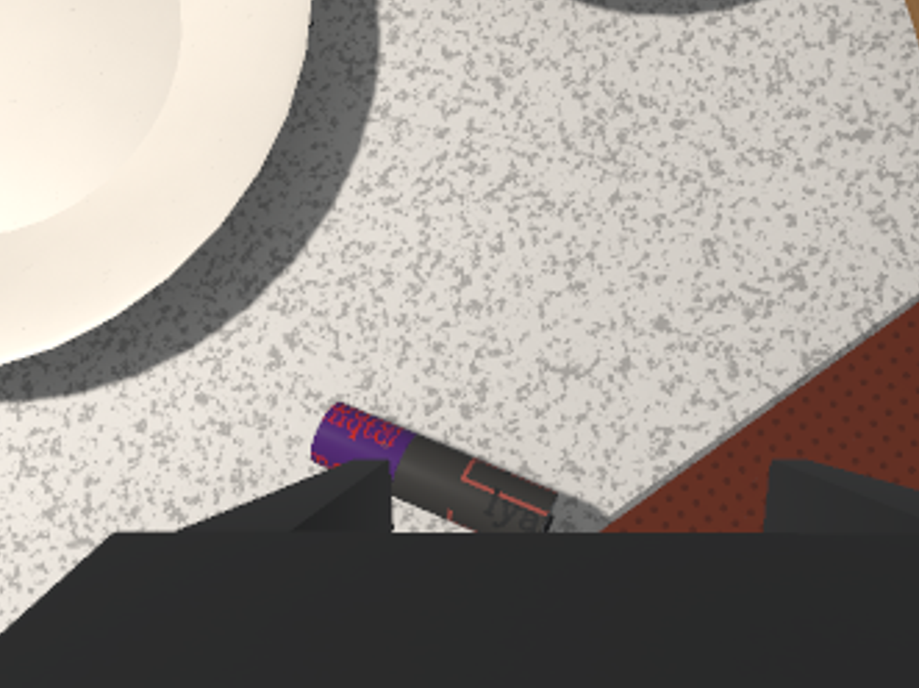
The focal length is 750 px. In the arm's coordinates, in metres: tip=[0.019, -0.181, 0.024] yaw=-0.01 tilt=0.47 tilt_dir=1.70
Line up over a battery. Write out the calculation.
Battery: pixel (437, 475)
Going straight down, the gripper lands at: (576, 504)
Offset right in the image ≈ -0.036 m
Offset up in the image ≈ 0.007 m
Image right, in the arm's axes = (cos(yaw), sin(yaw)) = (cos(-0.01), sin(-0.01)) = (1.000, -0.010)
Image up, in the arm's axes = (-sin(yaw), cos(yaw)) = (0.010, 1.000)
Move = offset right * image right + offset up * image up = -0.036 * (1.000, -0.010) + 0.007 * (0.010, 1.000) = (-0.036, 0.007) m
Goal = tip + move = (0.019, -0.181) + (-0.036, 0.007) = (-0.017, -0.174) m
Distance to move = sqrt((-0.036)^2 + 0.007^2) = 0.037 m
Lined up to begin with (within 0.02 m)? 0.037 >= 0.02, so no
